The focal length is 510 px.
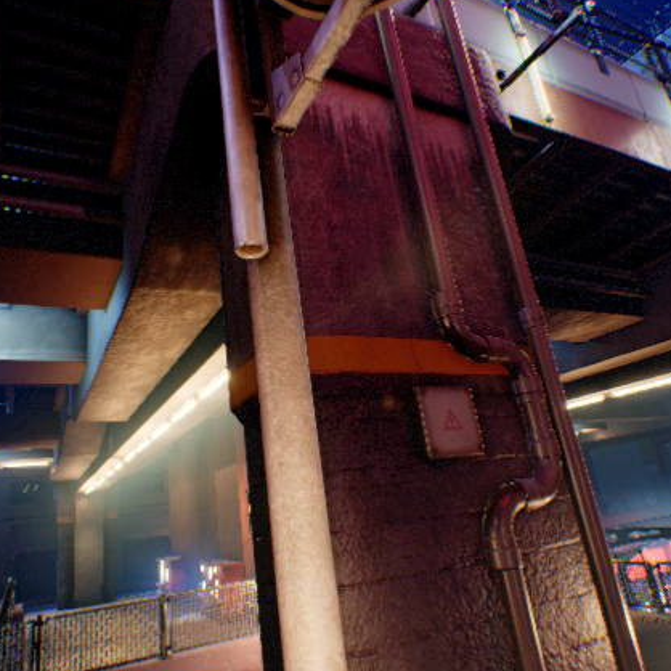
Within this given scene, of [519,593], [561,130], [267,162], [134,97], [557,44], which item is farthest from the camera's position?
[557,44]

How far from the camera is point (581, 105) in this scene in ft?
32.5

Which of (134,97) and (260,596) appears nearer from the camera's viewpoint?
(260,596)

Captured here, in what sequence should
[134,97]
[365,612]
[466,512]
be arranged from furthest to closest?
[134,97] → [466,512] → [365,612]

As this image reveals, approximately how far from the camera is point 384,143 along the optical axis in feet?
17.8

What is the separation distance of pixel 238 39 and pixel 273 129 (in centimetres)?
49

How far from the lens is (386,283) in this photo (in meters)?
4.74

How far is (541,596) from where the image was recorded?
14.7 ft

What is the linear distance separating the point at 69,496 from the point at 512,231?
3128 cm

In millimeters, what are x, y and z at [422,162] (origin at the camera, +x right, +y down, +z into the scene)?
(844, -1707, 5175)

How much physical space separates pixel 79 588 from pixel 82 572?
819 mm

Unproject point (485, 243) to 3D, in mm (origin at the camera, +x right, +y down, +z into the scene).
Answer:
(1598, -998, 5704)

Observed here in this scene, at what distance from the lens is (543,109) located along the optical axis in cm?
897

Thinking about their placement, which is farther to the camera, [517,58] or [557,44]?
[557,44]

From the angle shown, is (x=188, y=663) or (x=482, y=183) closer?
(x=482, y=183)

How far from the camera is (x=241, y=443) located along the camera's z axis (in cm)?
2150

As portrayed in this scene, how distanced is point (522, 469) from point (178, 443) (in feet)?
87.8

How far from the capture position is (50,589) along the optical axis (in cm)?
3852

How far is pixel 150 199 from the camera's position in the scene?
623cm

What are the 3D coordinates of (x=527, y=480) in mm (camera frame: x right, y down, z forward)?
(1596, 1224, 4460)

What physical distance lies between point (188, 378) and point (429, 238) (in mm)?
6214

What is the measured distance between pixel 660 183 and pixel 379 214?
910cm

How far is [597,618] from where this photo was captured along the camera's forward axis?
473 centimetres
